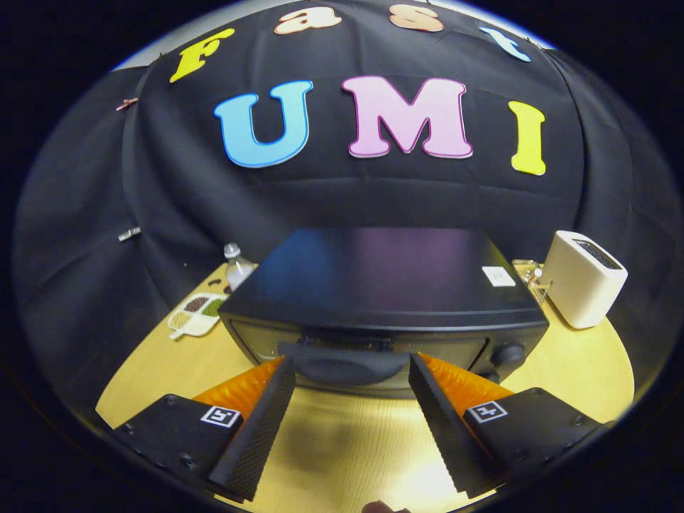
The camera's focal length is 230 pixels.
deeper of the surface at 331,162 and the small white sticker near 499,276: the surface at 331,162
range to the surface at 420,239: 11.7 inches
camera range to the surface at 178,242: 28.3 inches
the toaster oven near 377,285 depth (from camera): 8.3 inches
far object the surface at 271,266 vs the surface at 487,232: the surface at 487,232
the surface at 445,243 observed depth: 11.0 inches
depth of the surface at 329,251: 11.2 inches
